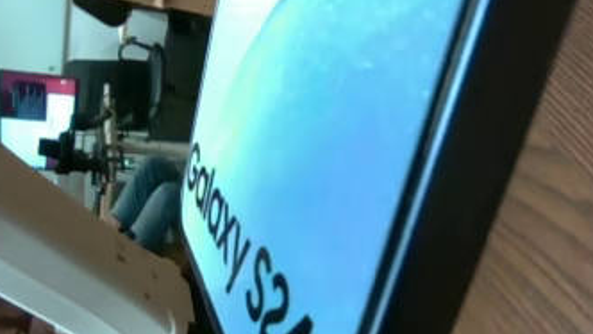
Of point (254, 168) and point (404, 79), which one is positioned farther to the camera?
point (254, 168)

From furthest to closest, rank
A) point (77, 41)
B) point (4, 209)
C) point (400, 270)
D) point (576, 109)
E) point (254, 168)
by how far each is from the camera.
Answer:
point (77, 41) > point (576, 109) > point (4, 209) > point (254, 168) > point (400, 270)

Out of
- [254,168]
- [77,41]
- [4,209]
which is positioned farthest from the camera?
[77,41]

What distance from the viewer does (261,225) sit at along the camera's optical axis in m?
0.075

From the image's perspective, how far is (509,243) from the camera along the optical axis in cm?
31.4

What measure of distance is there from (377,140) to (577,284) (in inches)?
10.16

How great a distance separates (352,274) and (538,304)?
0.272m

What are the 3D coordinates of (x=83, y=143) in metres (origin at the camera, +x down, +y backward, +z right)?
(-0.118, -2.890, -1.085)

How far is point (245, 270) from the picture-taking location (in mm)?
78

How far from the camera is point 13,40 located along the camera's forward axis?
12.280 feet

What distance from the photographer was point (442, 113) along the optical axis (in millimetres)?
45

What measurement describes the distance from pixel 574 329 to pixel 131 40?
12.736 feet

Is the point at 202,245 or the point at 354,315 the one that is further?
the point at 202,245

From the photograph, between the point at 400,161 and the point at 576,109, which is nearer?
the point at 400,161

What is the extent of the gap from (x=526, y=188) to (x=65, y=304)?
0.250 m

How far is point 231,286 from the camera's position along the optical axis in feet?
0.272

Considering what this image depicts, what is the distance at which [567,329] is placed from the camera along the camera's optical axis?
10.79 inches

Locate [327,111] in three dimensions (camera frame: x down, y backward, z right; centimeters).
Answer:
(-0.6, -6.3, 0.3)

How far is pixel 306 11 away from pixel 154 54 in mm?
3746

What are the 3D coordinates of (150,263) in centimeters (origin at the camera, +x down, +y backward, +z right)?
(5.8, -34.3, -8.8)

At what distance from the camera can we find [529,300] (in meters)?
0.298

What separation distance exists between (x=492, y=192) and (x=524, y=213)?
28.2cm

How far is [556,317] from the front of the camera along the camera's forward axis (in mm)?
281
